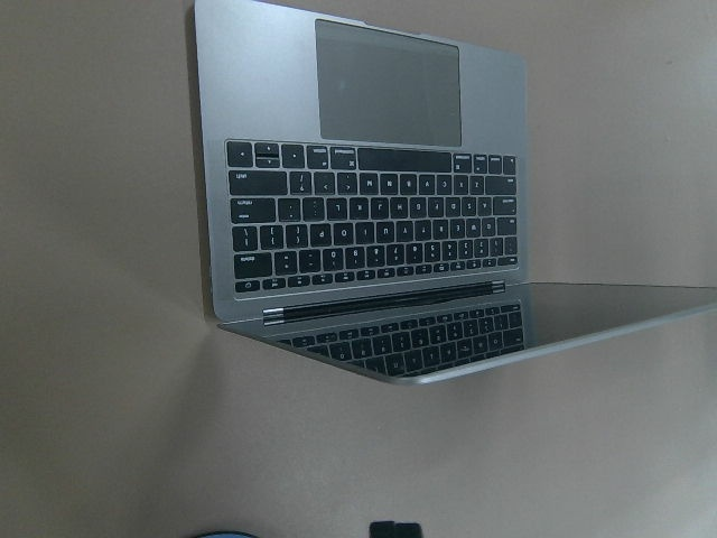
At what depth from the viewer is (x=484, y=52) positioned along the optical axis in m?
0.456

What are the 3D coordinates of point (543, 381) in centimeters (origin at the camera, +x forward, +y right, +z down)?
(53.5, 19.0, 11.2)

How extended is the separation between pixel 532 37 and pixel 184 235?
38.3 centimetres

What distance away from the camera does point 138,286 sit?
32.4 cm

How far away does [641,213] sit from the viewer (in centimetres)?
61.4

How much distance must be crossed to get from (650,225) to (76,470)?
631 mm

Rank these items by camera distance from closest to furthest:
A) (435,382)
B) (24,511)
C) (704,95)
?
(24,511) → (435,382) → (704,95)

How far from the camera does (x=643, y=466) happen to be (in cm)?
64.7

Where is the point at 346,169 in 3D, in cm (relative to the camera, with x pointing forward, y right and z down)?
(38.8, -0.9, -7.6)

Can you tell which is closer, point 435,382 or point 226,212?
point 226,212

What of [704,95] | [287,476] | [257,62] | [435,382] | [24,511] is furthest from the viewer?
[704,95]

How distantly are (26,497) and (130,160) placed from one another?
0.673 feet

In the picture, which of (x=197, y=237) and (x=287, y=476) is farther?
(x=287, y=476)

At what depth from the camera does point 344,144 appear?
1.268 ft

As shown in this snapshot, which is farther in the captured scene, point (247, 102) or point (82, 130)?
point (247, 102)

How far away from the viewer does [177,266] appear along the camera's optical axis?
0.336 m

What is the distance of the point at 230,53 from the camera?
0.339m

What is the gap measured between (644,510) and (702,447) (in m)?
0.153

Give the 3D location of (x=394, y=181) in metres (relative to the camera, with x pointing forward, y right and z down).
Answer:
(0.410, 0.028, -0.072)

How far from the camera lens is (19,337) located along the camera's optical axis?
29.3 centimetres

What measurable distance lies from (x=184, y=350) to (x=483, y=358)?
0.219 meters

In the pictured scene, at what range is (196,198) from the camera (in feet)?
1.115

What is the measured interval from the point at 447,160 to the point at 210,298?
225 mm
